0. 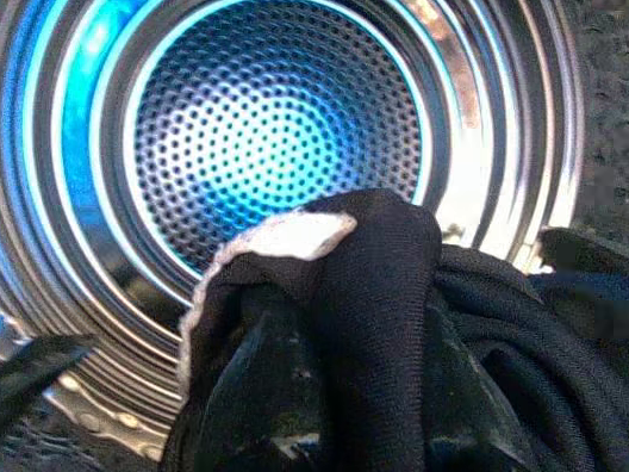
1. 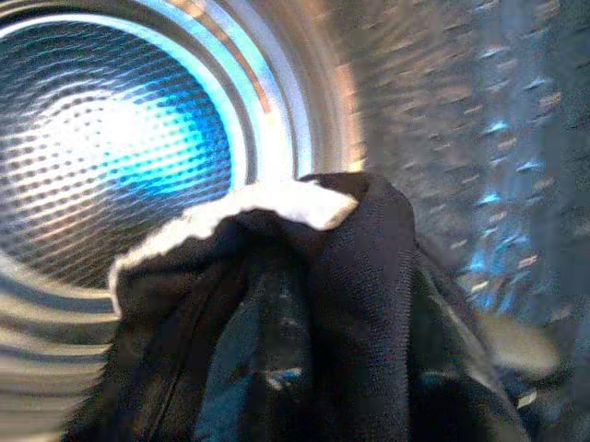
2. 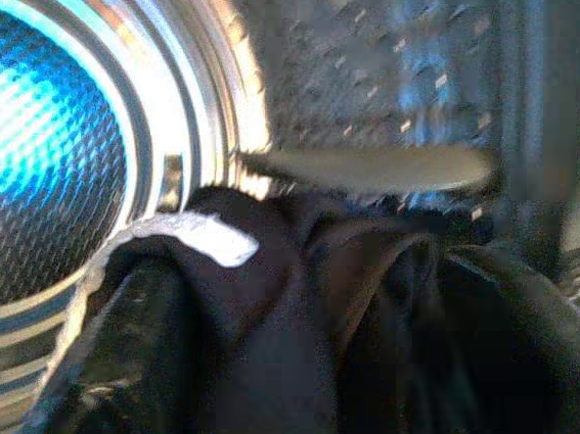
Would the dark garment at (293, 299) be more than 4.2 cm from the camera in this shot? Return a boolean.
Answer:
True
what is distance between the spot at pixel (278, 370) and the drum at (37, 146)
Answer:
44.3 cm
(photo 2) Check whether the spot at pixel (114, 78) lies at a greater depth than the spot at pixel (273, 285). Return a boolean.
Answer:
True
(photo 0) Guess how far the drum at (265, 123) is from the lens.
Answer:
51.4 cm
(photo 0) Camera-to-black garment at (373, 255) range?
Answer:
7.8 cm
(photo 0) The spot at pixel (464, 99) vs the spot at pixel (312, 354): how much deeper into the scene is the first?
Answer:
45.1 cm
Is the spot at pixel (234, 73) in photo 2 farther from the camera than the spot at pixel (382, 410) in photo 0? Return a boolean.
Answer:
True
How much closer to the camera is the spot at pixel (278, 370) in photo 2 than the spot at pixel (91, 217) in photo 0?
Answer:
36.7 cm
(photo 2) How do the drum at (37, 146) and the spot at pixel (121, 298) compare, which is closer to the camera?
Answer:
The spot at pixel (121, 298)
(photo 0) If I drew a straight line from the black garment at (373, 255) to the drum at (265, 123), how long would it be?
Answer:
45.7 cm
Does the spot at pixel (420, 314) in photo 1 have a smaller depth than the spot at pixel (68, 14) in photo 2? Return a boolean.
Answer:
True
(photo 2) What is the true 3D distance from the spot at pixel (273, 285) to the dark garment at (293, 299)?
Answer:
0.5 cm
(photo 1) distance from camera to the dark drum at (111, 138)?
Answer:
44.2 cm
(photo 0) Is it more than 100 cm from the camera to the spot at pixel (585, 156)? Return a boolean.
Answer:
False
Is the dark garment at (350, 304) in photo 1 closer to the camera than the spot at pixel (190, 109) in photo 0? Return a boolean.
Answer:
True
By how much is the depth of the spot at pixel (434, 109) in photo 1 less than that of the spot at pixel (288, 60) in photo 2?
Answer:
6.9 cm
